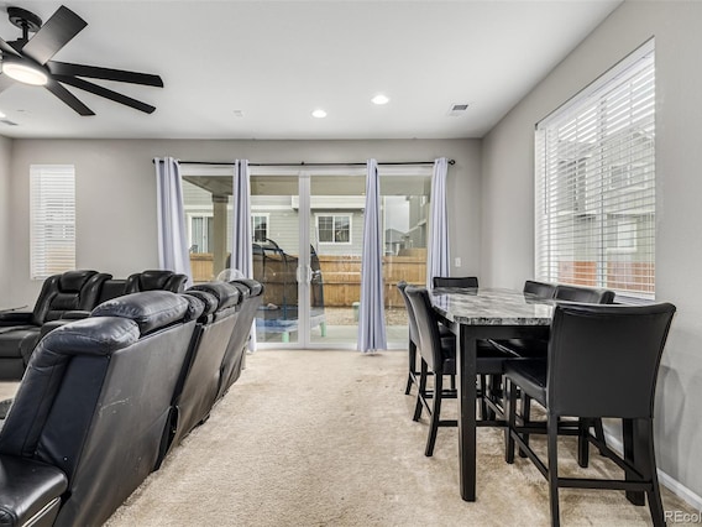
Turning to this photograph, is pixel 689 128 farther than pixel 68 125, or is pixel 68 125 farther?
pixel 68 125

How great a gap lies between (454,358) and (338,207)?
2.97m

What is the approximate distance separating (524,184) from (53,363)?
12.0ft

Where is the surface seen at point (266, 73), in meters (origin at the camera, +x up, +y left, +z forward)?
(1.58, 0.70, 3.01)

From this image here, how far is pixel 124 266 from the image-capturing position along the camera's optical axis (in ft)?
15.4

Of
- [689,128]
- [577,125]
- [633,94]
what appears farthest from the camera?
[577,125]

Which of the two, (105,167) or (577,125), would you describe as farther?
(105,167)

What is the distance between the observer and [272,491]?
5.88ft

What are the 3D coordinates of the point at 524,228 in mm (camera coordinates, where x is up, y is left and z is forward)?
(337, -1660, 3488)

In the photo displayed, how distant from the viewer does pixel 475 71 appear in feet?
9.66

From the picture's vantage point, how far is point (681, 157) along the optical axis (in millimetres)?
1794

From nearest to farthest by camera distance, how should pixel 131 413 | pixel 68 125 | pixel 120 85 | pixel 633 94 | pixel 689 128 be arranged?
1. pixel 131 413
2. pixel 689 128
3. pixel 633 94
4. pixel 120 85
5. pixel 68 125

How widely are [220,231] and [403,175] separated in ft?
8.26

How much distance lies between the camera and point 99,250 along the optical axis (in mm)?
4681

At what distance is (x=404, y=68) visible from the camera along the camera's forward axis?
9.54 feet

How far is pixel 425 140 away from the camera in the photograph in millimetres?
4624

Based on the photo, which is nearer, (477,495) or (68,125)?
(477,495)

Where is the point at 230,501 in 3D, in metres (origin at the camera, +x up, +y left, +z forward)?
(-1.13, 0.57, 1.72)

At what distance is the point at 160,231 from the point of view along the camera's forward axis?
14.8 ft

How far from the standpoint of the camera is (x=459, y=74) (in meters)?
3.00

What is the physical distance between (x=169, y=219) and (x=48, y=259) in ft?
5.76

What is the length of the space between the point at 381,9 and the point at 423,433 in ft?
8.82

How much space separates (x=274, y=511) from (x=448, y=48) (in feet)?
9.94
